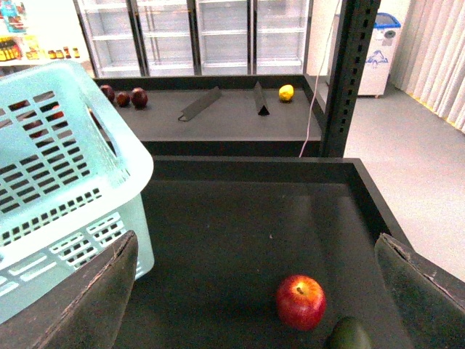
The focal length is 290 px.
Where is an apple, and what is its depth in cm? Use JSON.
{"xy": [299, 301], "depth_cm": 44.3}
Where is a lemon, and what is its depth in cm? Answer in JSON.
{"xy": [287, 91], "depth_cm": 131.2}
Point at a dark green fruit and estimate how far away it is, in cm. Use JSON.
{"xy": [350, 337], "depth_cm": 41.4}
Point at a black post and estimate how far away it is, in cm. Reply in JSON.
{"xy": [345, 81], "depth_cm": 67.7}
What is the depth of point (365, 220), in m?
0.679
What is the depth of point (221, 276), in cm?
56.3
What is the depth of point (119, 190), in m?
0.226
